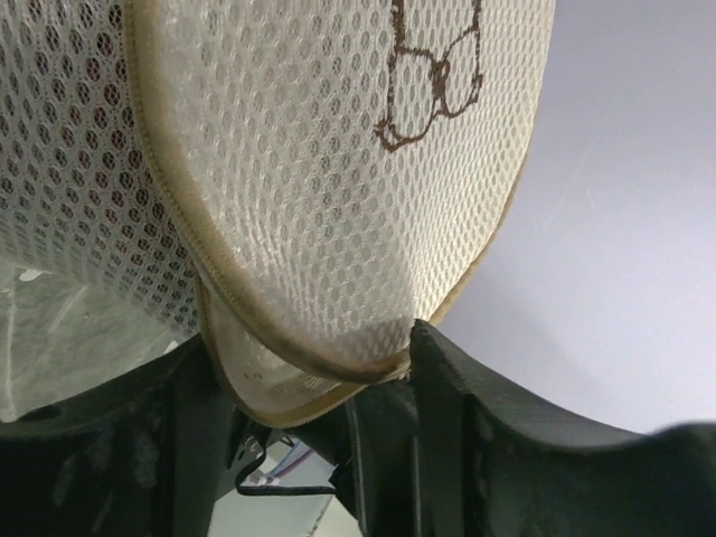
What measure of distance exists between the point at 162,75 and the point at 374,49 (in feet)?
0.15

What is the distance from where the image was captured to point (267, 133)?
85mm

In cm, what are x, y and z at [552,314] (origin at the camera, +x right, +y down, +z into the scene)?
(25.3, 6.1, 63.7)

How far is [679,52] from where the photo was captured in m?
0.54

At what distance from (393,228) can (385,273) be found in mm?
13

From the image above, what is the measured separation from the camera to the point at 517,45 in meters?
0.15

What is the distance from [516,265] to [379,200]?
57.5 cm

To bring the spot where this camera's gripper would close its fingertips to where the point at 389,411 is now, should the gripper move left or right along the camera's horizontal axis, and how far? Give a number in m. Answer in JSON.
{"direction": "right", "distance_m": 0.021}

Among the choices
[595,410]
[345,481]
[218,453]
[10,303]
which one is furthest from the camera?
[595,410]

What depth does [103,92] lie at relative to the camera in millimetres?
82

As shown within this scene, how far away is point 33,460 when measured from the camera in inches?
1.89

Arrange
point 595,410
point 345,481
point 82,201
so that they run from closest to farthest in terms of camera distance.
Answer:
point 82,201 < point 345,481 < point 595,410

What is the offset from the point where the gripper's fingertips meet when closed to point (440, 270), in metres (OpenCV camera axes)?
(0.036, -0.018, 0.005)

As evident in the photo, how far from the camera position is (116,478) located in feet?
0.22

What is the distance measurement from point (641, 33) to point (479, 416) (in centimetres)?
63.9

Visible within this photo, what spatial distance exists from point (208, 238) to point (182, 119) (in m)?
0.02

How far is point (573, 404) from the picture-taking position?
63.5 centimetres

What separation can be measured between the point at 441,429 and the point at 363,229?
4.8 centimetres

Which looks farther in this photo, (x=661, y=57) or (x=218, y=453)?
(x=661, y=57)

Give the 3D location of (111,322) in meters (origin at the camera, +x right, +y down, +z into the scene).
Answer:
(-0.120, 0.026, 0.231)

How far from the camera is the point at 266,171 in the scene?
0.09 m

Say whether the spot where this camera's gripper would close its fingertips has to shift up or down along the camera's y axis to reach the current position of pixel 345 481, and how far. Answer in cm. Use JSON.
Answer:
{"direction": "down", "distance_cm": 17.1}

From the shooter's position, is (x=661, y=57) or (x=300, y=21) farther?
(x=661, y=57)

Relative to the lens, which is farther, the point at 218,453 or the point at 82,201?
the point at 218,453

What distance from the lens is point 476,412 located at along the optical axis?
79 mm

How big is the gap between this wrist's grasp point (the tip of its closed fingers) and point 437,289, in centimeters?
3.9

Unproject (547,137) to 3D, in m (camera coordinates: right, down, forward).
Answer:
(0.240, -0.166, 0.617)
